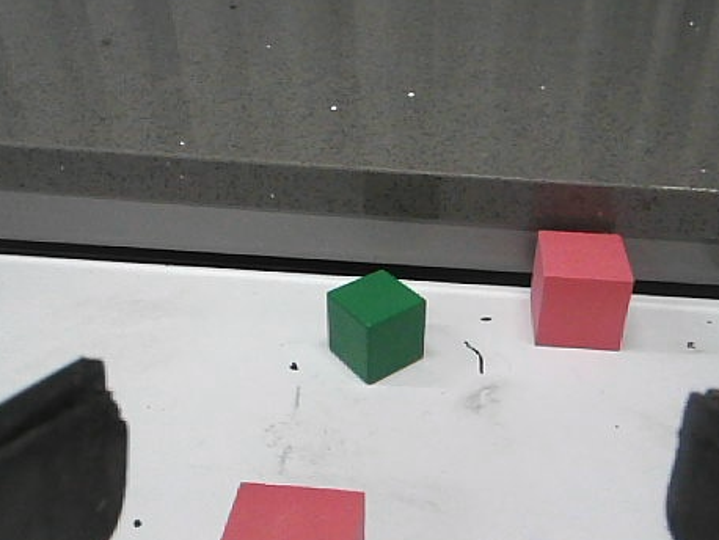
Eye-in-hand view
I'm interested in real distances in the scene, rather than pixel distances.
Input: Distance of the point at (642,514) relative to the point at (419,423)? Answer in a sentence.
Output: From the point at (419,423) to the point at (642,514) it is 5 inches.
Input: Would the point at (700,397) be more than 2 inches from the camera in this shot? Return a boolean.
Output: true
Input: What's the depth of the point at (642,514) in this frame? Answer in a sentence.
Output: Looking through the camera, the point at (642,514) is about 16 inches away.
